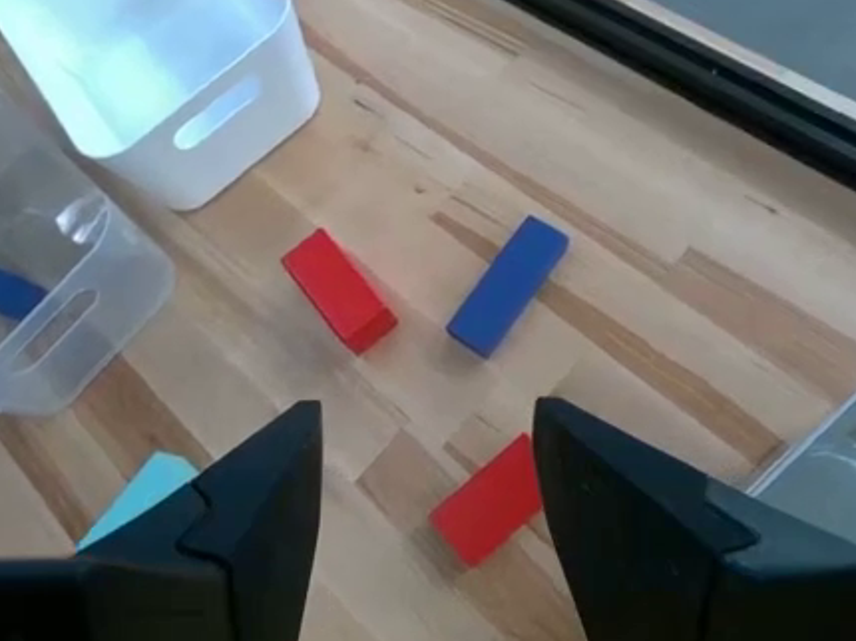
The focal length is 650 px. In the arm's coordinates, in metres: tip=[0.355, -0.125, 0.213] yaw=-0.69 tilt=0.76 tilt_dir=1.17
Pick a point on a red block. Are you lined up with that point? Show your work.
Red block: pixel (359, 319)
Going straight down, the gripper lands at: (516, 508)
Offset right in the image ≈ -0.069 m
Offset up in the image ≈ 0.092 m
Image right, in the arm's axes = (cos(yaw), sin(yaw)) = (cos(-0.69), sin(-0.69)) = (0.771, -0.637)
Image up, in the arm's axes = (-sin(yaw), cos(yaw)) = (0.637, 0.771)
Move = offset right × image right + offset up × image up = -0.069 × (0.771, -0.637) + 0.092 × (0.637, 0.771) = (0.005, 0.115) m
Target = tip + move = (0.355, -0.125) + (0.005, 0.115) = (0.360, -0.010) m
Length of the move = √(0.005² + 0.115²) = 0.115 m
Lined up (within 0.02 m)? 0.115 ≥ 0.02, so no
